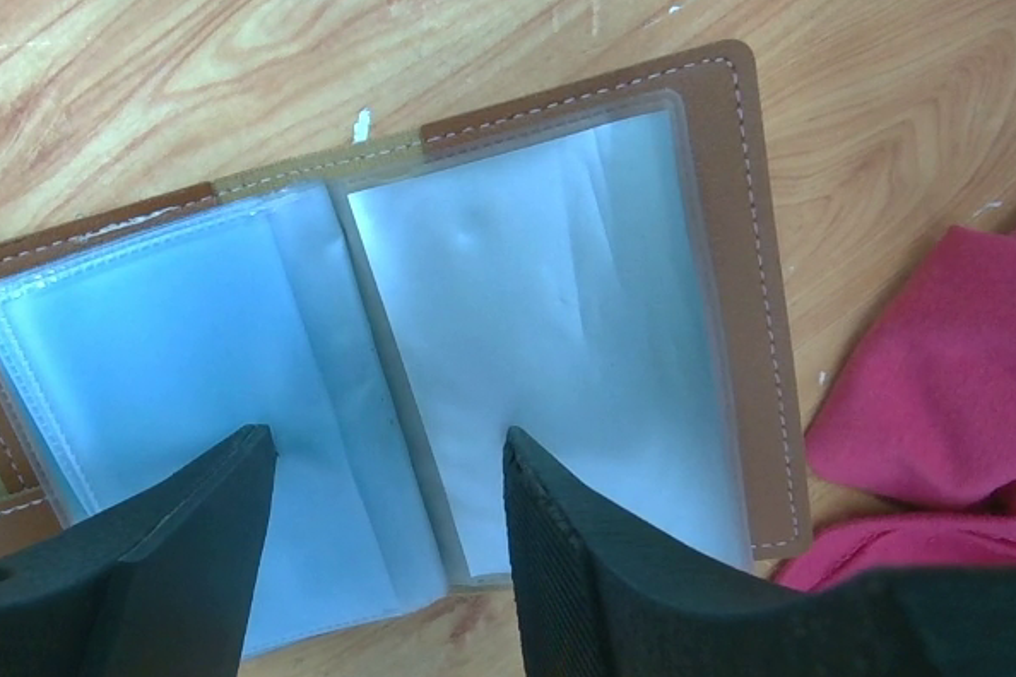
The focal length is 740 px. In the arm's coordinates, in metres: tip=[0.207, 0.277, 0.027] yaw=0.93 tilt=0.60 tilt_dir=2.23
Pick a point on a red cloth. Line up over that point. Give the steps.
Red cloth: pixel (977, 423)
Where the gripper would land: (379, 442)
Error right in the image ≈ 0.122 m
Error up in the image ≈ 0.004 m
Image right, in the arm's axes = (cos(yaw), sin(yaw)) = (cos(0.93), sin(0.93)) = (0.598, 0.802)
Image up, in the arm's axes = (-sin(yaw), cos(yaw)) = (-0.802, 0.598)
Move = error right * image right + error up * image up = 0.122 * (0.598, 0.802) + 0.004 * (-0.802, 0.598) = (0.070, 0.100) m
Target = tip + move = (0.207, 0.277) + (0.070, 0.100) = (0.277, 0.377) m
Length of the move = sqrt(0.070^2 + 0.100^2) = 0.122 m
Lined up to begin with (within 0.02 m)? 0.122 >= 0.02, so no
